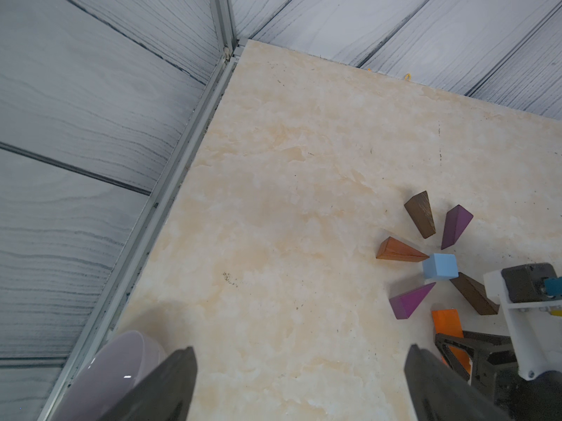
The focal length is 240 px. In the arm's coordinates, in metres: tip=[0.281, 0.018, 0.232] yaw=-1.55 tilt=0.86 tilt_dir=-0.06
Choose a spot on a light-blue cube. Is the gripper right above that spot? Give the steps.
Light-blue cube: at (439, 266)
Spot straight below the gripper: (279, 336)
Error right in the image ≈ 0.212 m
Error up in the image ≈ 0.081 m
Image right, in the arm's axes = (cos(yaw), sin(yaw)) = (cos(-1.55), sin(-1.55)) = (0.021, -1.000)
Image up, in the arm's axes = (-sin(yaw), cos(yaw)) = (1.000, 0.021)
Move = error right × image right + error up × image up = 0.212 × (0.021, -1.000) + 0.081 × (1.000, 0.021) = (0.085, -0.210) m
New position = tip + move = (0.281, 0.018) + (0.085, -0.210) = (0.366, -0.192) m
Length of the move = √(0.085² + (-0.210)²) = 0.227 m
Lined up (within 0.02 m)? 0.227 ≥ 0.02, so no
